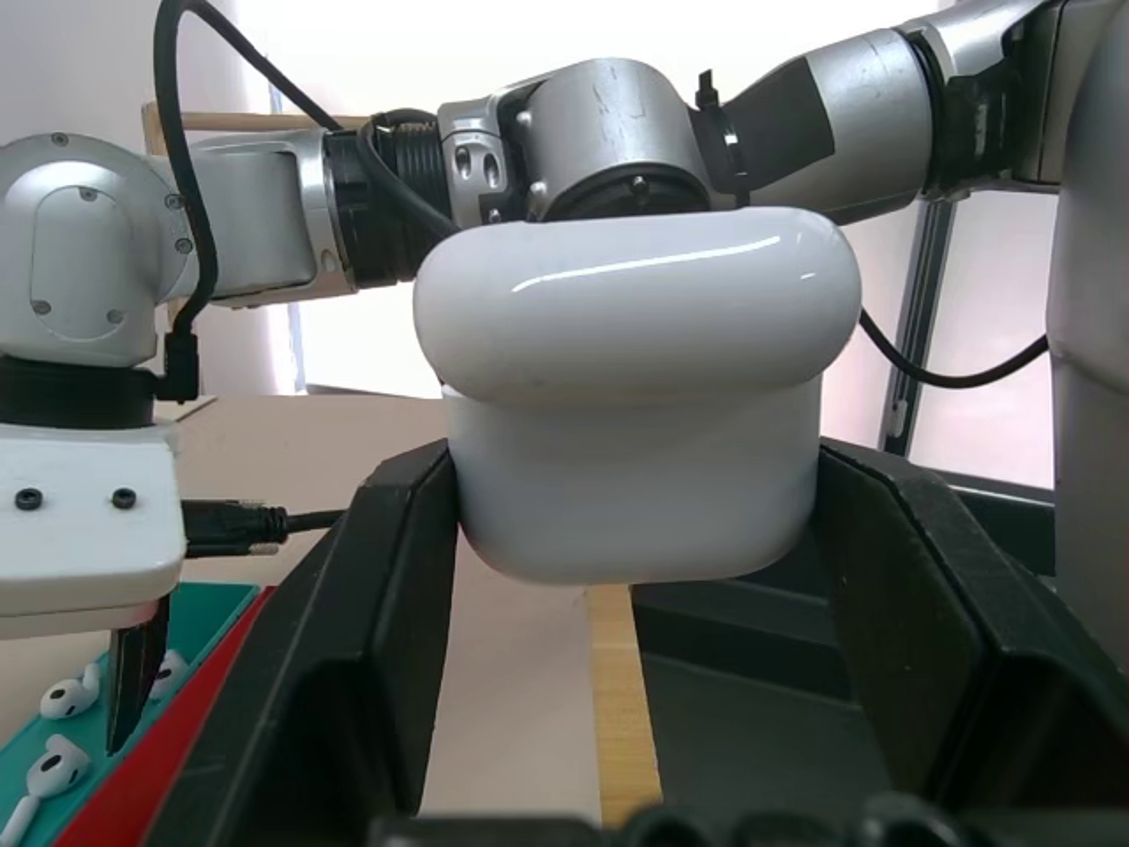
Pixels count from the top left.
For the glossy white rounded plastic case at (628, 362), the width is 47 mm.
